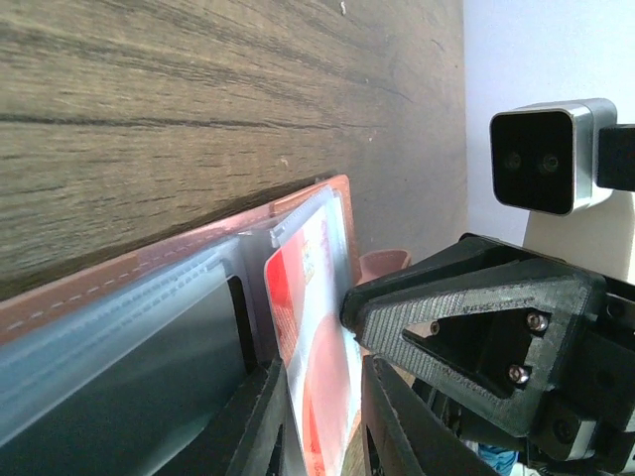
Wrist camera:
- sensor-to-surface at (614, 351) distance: 5.2 in.
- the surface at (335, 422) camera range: 5.0 in.
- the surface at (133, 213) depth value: 2.9 in.
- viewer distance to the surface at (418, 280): 6.1 in.
